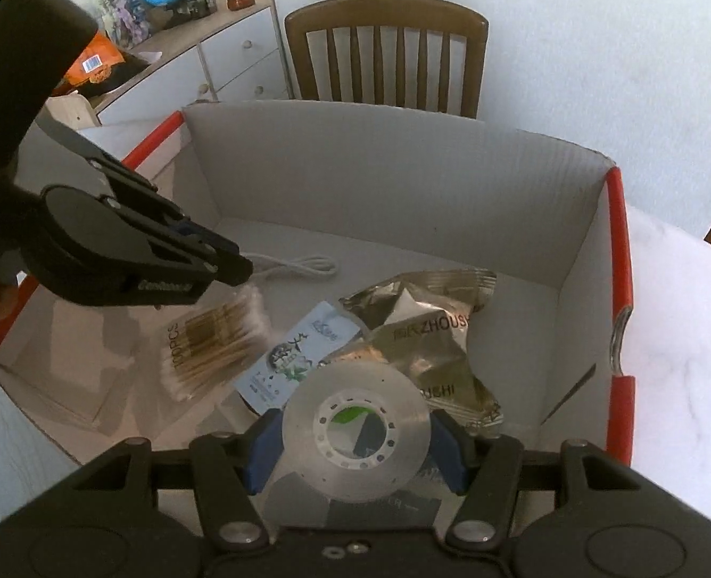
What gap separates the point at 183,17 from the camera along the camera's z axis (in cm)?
84.2

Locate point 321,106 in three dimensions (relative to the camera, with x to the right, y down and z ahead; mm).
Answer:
(-19, -106, 213)

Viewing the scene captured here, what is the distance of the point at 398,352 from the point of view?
189 mm

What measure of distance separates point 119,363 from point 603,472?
28.1 cm

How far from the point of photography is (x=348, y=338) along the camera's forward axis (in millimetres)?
205

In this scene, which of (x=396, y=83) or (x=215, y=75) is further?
(x=396, y=83)

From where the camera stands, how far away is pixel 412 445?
0.134 meters

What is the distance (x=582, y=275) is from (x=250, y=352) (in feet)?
0.642

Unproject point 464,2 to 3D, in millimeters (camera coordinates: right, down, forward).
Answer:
(241, -653, 699)

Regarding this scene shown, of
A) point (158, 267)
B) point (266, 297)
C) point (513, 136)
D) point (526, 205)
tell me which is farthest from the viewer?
point (266, 297)

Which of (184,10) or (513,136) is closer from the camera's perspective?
(513,136)

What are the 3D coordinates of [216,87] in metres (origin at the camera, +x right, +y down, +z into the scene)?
(-0.314, -0.466, 0.786)

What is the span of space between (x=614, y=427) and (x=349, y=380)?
0.098 m

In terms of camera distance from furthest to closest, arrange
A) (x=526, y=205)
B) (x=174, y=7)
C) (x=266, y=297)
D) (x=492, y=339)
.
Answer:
(x=174, y=7), (x=266, y=297), (x=492, y=339), (x=526, y=205)

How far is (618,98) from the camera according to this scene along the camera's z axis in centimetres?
70.7

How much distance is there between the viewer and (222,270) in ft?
0.691

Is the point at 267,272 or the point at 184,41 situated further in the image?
the point at 184,41

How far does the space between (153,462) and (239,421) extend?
11.6 cm

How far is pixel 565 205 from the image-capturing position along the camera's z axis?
19.7 centimetres

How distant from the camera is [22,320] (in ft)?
0.520

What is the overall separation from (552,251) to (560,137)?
83.9 centimetres

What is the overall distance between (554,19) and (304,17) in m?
0.555

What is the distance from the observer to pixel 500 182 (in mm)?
207
